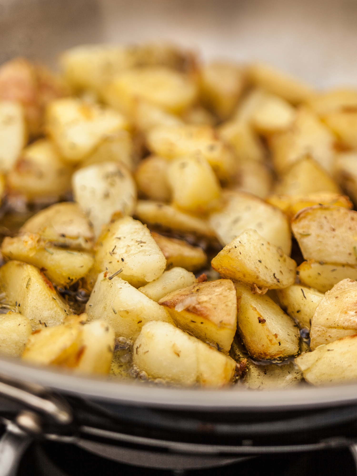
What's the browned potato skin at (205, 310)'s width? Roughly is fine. approximately 20 mm
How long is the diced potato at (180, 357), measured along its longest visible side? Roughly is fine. approximately 33 mm
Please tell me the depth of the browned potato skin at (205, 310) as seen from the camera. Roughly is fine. approximately 209 mm
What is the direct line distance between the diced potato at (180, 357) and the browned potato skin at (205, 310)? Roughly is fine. approximately 17 mm
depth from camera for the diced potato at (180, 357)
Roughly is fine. approximately 206 mm
